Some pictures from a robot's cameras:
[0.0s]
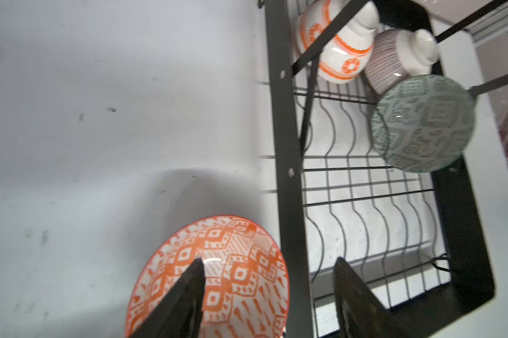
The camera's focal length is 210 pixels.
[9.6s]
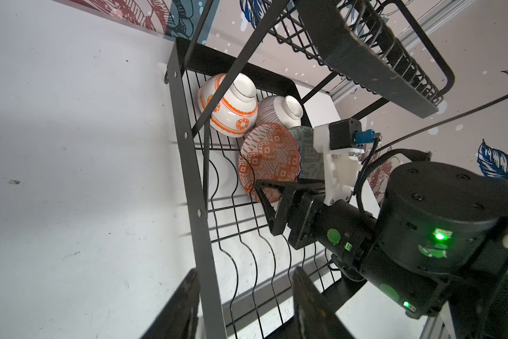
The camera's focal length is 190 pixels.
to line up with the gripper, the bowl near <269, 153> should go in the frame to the left.
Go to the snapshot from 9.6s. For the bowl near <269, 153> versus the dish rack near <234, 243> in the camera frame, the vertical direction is up.
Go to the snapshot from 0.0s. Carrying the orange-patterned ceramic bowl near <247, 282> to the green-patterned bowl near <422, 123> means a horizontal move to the right in the frame.
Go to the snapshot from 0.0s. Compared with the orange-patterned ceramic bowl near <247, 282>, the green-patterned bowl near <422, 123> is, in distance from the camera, farther.
